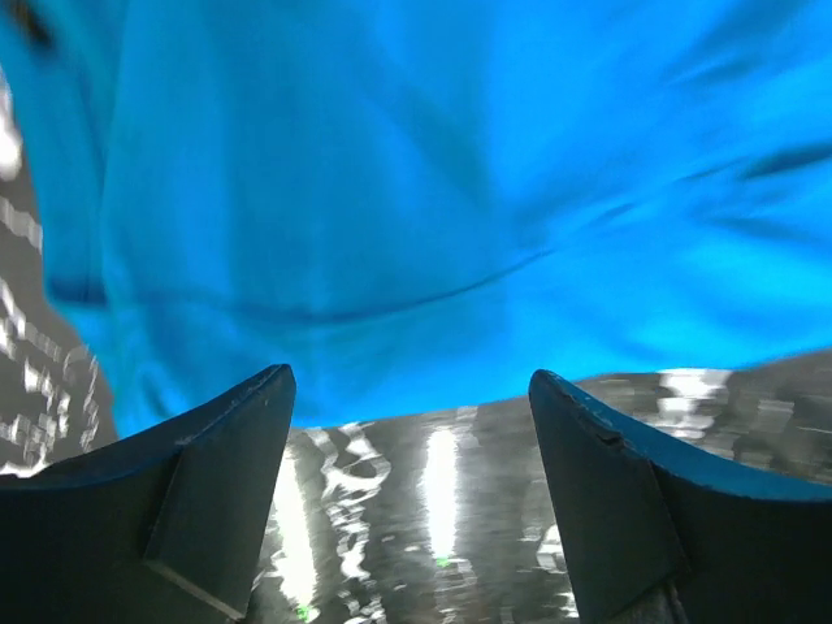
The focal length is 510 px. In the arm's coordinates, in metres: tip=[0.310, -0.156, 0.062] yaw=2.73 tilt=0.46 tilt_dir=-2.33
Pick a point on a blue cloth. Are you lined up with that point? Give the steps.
Blue cloth: at (425, 202)
Where the gripper would land: (394, 322)
Gap right in the picture ≈ 0.012 m
Gap up in the picture ≈ 0.043 m
Picture right, in the arm's axes = (cos(yaw), sin(yaw)) = (cos(2.73), sin(2.73)) = (-0.916, 0.400)
Picture up, in the arm's axes = (-sin(yaw), cos(yaw)) = (-0.400, -0.916)
Move = gap right * picture right + gap up * picture up = 0.012 * (-0.916, 0.400) + 0.043 * (-0.400, -0.916) = (-0.028, -0.035) m
New position = tip + move = (0.310, -0.156) + (-0.028, -0.035) = (0.282, -0.191) m
Distance to move = sqrt((-0.028)^2 + (-0.035)^2) = 0.045 m
Lined up (within 0.02 m)? 0.045 >= 0.02, so no
